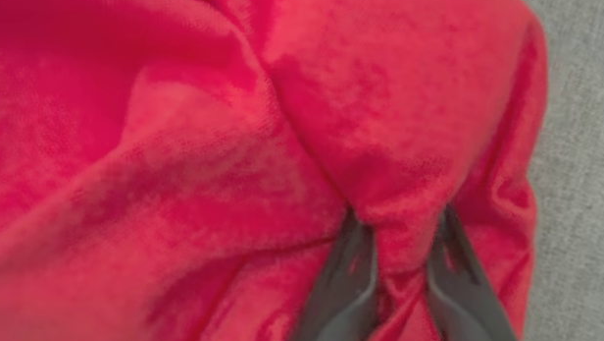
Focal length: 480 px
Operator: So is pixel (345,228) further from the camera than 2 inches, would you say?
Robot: Yes.
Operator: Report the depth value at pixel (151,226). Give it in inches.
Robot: Roughly 4.1 inches.
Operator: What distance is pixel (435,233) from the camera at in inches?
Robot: Roughly 3.6 inches.
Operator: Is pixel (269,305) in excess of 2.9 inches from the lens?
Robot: Yes.
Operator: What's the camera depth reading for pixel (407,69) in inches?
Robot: Roughly 3.7 inches.
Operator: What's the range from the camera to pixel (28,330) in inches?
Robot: Roughly 3.9 inches.
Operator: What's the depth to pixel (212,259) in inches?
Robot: Roughly 4.0 inches.
